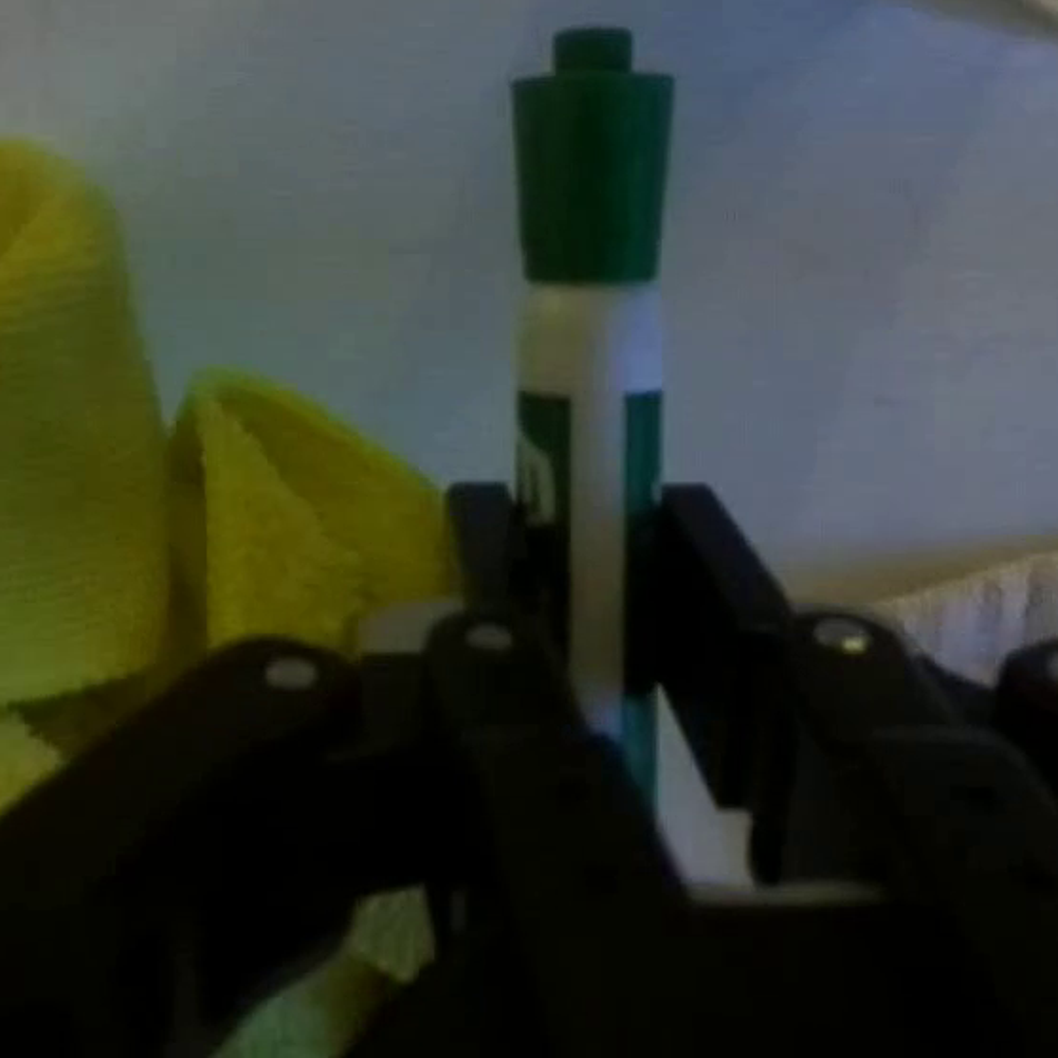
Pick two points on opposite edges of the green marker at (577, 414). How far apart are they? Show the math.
True span ≈ 1.6 cm
Endpoints: (518, 414), (660, 414)
Span in the image = 660 - 518 = 142 px
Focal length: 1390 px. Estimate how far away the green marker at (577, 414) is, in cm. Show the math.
Distance from the camera = focal length · true span / span in the image = 1390 · 1.6 / 142 = 15.7 cm
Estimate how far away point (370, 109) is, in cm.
23.1
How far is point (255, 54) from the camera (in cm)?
22.8
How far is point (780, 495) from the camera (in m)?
0.249
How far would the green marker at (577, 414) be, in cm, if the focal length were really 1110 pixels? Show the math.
Distance from the camera = focal length · true span / span in the image = 1110 · 1.6 / 142 = 12.5 cm
